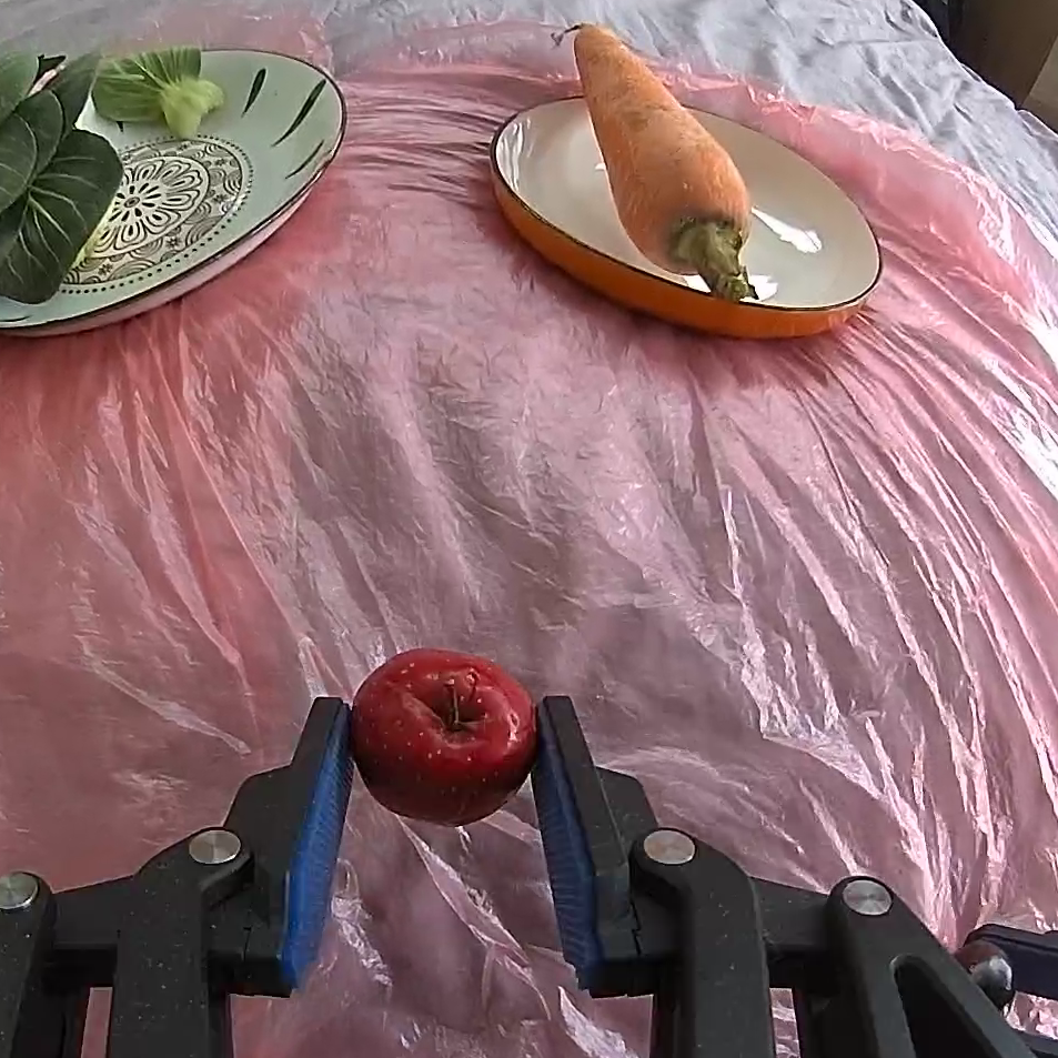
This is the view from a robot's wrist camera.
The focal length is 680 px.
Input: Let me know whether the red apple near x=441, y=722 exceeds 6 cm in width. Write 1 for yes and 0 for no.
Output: 0
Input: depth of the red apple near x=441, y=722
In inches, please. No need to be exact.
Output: 4 in
